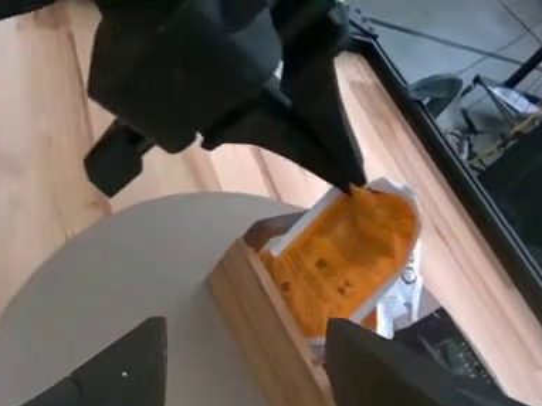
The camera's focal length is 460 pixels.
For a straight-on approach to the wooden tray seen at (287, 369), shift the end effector 3.2 centimeters right and 9.1 centimeters down.
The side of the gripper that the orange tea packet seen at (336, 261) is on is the right.
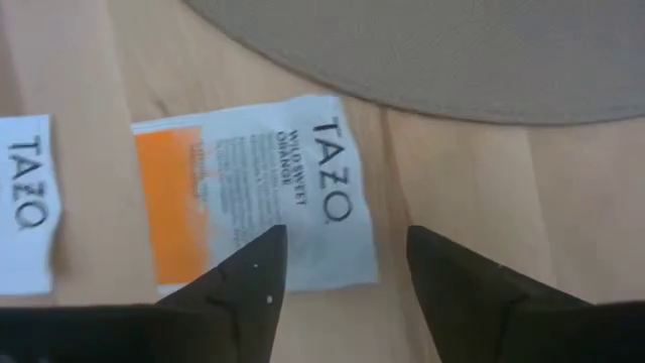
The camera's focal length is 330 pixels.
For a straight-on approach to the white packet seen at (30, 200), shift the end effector 12.1 centimeters left and 0.6 centimeters up.
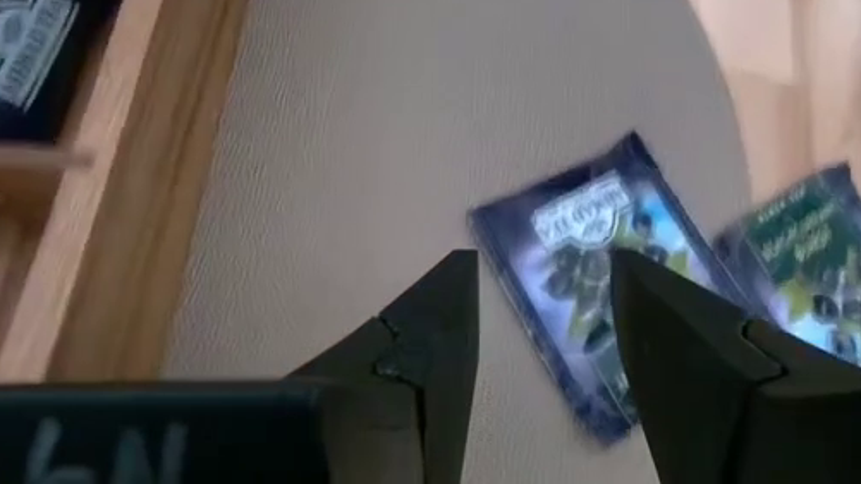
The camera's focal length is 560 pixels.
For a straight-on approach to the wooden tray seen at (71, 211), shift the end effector 9.4 centimeters left and 1.3 centimeters up.
